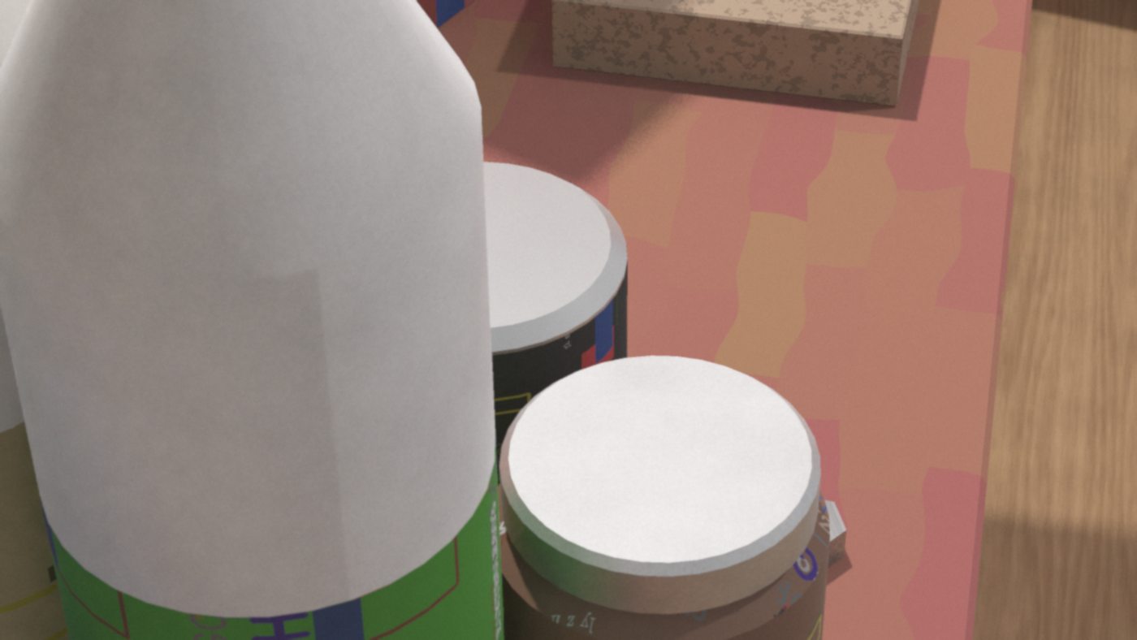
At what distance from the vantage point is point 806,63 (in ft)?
2.73

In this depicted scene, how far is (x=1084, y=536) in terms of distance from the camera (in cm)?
182.8

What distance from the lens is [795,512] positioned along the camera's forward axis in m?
0.51

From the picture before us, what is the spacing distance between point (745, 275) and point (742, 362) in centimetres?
4.1

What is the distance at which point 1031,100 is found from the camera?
2.26m

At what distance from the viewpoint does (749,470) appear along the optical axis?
0.52 metres

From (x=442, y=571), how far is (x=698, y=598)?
0.07 meters

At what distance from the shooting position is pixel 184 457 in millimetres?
420

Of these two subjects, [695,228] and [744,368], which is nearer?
[744,368]

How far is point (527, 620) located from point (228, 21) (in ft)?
0.59

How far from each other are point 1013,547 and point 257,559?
1.44 metres

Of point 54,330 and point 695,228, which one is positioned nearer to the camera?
point 54,330

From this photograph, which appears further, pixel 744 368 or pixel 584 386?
pixel 744 368

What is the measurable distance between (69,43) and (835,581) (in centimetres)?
33.0

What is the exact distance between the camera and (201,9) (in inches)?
15.21

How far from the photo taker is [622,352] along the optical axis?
2.005 ft

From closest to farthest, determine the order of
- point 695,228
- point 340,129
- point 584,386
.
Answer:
point 340,129 → point 584,386 → point 695,228

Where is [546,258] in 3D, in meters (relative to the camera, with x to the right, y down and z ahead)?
(-0.005, -0.015, 0.596)

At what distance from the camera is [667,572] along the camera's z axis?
0.50m

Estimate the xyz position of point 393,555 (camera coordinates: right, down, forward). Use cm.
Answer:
(-3.2, 4.3, 44.7)

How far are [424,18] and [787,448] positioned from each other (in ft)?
0.48

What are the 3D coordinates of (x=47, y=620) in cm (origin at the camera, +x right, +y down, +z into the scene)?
(-10.9, 6.3, 51.8)

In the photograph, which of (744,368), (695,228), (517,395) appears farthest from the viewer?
(695,228)
